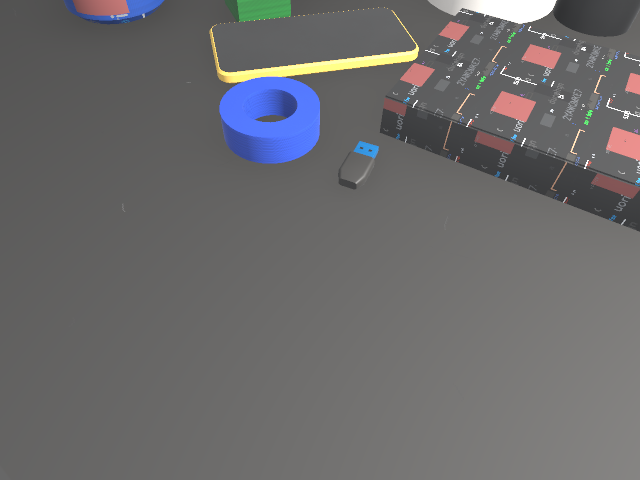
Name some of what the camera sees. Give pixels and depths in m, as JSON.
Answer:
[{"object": "phone", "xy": [310, 44], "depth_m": 0.333}, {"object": "plug", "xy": [357, 165], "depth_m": 0.256}]

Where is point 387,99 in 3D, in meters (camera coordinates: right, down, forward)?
(0.039, -0.080, 0.267)

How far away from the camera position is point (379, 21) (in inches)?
14.00

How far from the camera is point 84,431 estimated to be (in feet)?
0.57

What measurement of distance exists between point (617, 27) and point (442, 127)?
0.21 metres

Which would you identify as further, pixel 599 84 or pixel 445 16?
pixel 445 16

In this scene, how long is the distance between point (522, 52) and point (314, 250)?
19.5 cm

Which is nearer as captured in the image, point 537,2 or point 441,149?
point 441,149

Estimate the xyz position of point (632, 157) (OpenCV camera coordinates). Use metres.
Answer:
(0.159, -0.042, 0.237)

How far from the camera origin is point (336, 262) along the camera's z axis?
0.23 metres

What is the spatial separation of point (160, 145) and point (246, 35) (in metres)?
0.12

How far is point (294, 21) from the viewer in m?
0.35

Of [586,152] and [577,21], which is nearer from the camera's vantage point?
[586,152]

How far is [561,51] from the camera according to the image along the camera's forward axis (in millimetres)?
300

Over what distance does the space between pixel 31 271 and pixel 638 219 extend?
0.981 feet

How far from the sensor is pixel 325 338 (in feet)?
0.66

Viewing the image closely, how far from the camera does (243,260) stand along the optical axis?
0.23m

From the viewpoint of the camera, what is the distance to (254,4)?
354 millimetres
